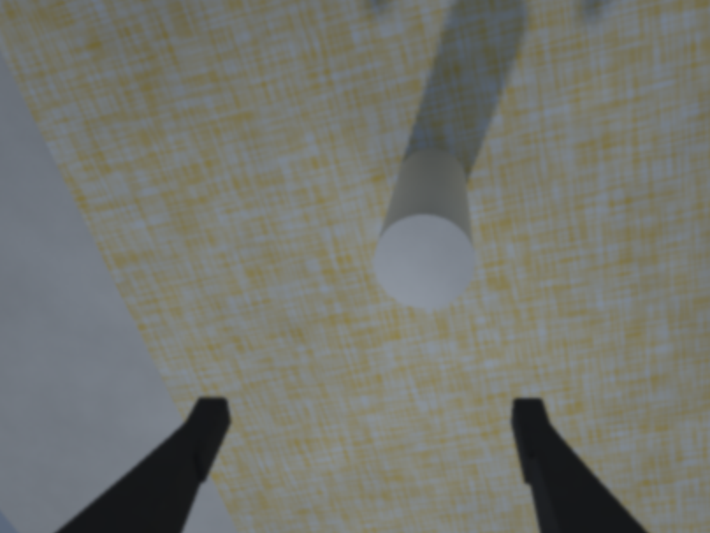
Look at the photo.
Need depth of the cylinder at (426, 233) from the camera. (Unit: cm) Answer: From where the picture was taken, the cylinder at (426, 233) is about 15 cm away.
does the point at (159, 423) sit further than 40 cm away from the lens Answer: No.
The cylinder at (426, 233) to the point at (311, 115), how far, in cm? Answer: The estimated distance from the point at (311, 115) to the cylinder at (426, 233) is 10 cm.
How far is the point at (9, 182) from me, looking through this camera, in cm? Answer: In this image, the depth of the point at (9, 182) is roughly 26 cm.
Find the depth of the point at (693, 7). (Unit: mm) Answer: The point at (693, 7) has a depth from the camera of 189 mm.
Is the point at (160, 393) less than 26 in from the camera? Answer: Yes.
